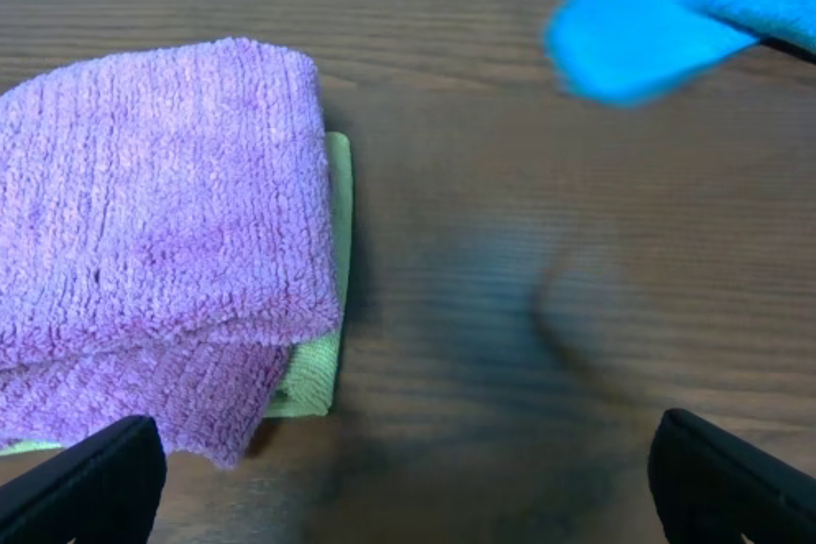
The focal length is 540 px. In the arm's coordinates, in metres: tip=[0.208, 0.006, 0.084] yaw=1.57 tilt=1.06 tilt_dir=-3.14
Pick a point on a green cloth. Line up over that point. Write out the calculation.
Green cloth: pixel (302, 398)
Going straight down, the gripper lands at: (394, 517)
Offset right in the image ≈ -0.032 m
Offset up in the image ≈ 0.037 m
Image right, in the arm's axes = (cos(yaw), sin(yaw)) = (cos(1.57), sin(1.57)) = (0.001, 1.000)
Image up, in the arm's axes = (-sin(yaw), cos(yaw)) = (-1.000, 0.001)
Move = offset right × image right + offset up × image up = -0.032 × (0.001, 1.000) + 0.037 × (-1.000, 0.001) = (-0.037, -0.032) m
Target = tip + move = (0.208, 0.006) + (-0.037, -0.032) = (0.171, -0.026) m
Length of the move = √((-0.037)² + (-0.032)²) = 0.049 m
Lined up before moving (within 0.02 m)? 0.049 ≥ 0.02, so no
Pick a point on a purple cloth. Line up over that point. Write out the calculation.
Purple cloth: pixel (102, 253)
Going straight down, the gripper lands at: (394, 517)
Offset right in the image ≈ -0.088 m
Offset up in the image ≈ 0.064 m
Image right, in the arm's axes = (cos(yaw), sin(yaw)) = (cos(1.57), sin(1.57)) = (0.001, 1.000)
Image up, in the arm's axes = (-sin(yaw), cos(yaw)) = (-1.000, 0.001)
Move = offset right × image right + offset up × image up = -0.088 × (0.001, 1.000) + 0.064 × (-1.000, 0.001) = (-0.064, -0.088) m
Target = tip + move = (0.208, 0.006) + (-0.064, -0.088) = (0.144, -0.082) m
Length of the move = √((-0.064)² + (-0.088)²) = 0.109 m
Lined up before moving (within 0.02 m)? 0.109 ≥ 0.02, so no
